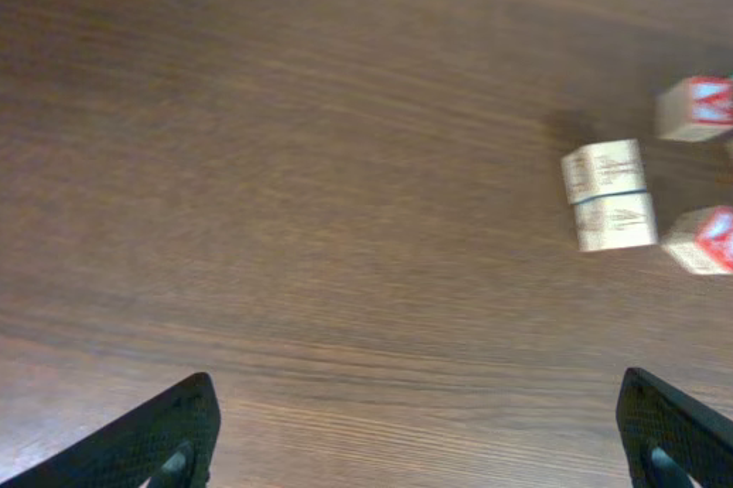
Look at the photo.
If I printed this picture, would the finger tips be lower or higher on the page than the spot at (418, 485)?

Higher.

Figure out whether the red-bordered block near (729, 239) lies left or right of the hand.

Right.

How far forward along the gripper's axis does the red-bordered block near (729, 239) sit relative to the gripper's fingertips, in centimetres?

Roughly 16.9 cm.

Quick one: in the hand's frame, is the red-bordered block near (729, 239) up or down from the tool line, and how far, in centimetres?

4.9 cm down.

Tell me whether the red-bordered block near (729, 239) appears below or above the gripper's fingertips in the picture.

Above.

